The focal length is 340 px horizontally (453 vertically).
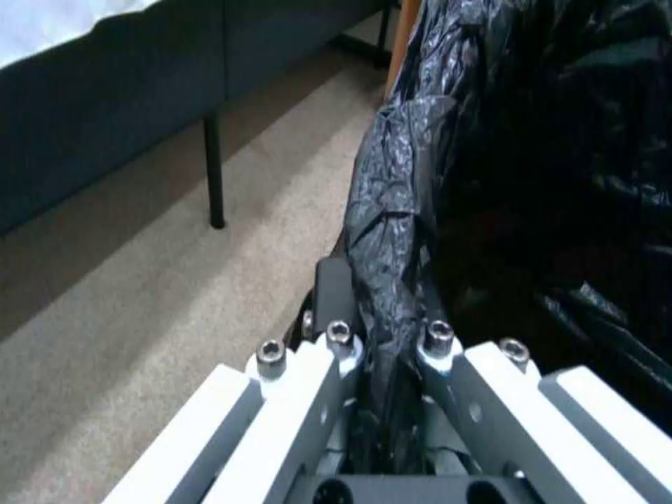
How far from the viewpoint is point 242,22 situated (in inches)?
19.95

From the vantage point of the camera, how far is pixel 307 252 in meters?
0.658

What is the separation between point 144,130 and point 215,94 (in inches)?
5.08

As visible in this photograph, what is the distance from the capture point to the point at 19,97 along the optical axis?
11.04 inches

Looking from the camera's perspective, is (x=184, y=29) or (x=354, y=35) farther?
(x=354, y=35)

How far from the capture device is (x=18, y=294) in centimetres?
50.2

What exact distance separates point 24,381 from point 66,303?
0.329ft

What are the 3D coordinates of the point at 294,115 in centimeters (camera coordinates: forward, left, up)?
(99.0, 11.8, 29.6)

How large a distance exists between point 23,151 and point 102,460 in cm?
26.5

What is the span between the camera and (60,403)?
42.3 centimetres

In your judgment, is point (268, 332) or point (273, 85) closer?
point (268, 332)

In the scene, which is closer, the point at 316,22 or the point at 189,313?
the point at 189,313

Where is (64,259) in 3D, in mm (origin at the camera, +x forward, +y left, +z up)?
(552, 442, -10)

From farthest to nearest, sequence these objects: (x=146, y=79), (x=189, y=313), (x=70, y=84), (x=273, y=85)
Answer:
1. (x=273, y=85)
2. (x=189, y=313)
3. (x=146, y=79)
4. (x=70, y=84)

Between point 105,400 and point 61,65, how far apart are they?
301mm

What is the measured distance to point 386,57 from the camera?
1353 millimetres

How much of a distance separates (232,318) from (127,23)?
0.323 metres

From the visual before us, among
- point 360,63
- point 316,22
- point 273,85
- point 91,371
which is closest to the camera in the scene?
point 91,371

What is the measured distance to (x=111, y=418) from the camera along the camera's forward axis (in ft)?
1.382

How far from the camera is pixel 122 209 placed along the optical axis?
25.33 inches

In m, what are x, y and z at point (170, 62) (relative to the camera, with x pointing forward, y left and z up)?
(0.410, 0.199, 0.172)

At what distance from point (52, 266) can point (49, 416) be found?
212 millimetres

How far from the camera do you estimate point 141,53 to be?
369mm
